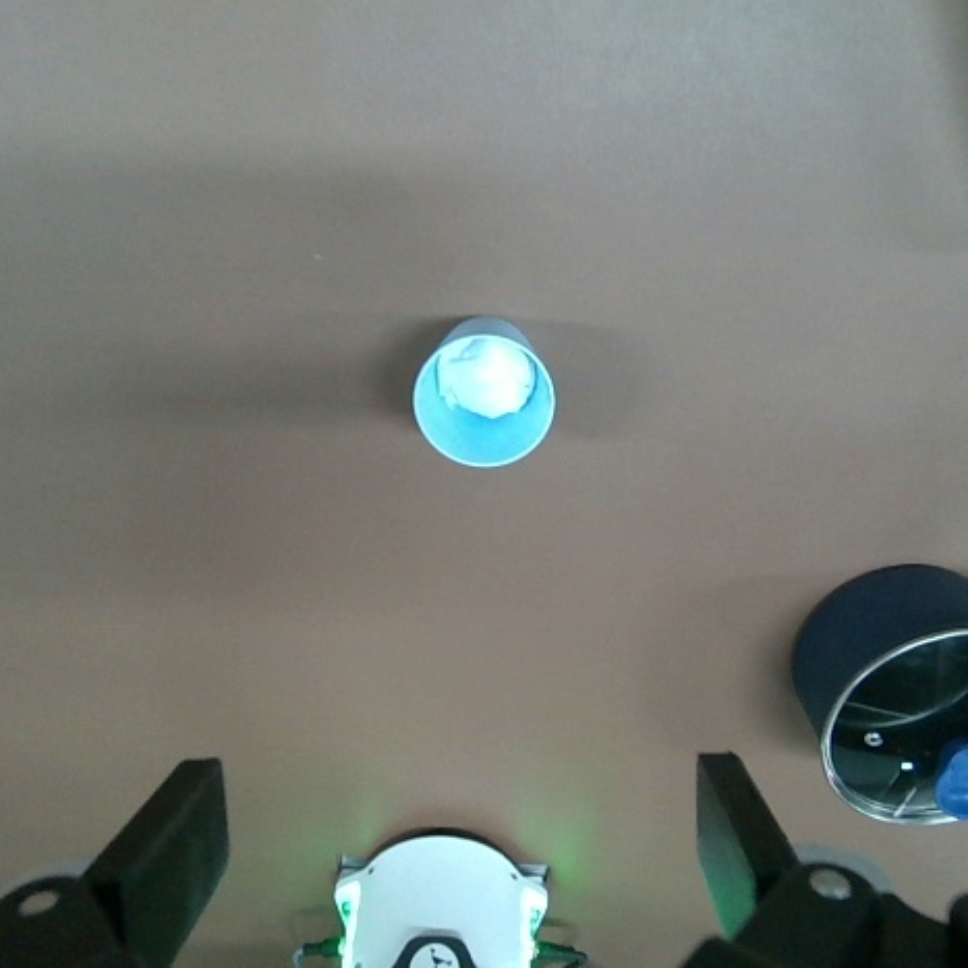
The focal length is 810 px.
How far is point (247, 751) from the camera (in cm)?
64.6
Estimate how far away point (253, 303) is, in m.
0.493
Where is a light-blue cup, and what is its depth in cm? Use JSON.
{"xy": [486, 365], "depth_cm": 48.8}
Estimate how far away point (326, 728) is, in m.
0.637
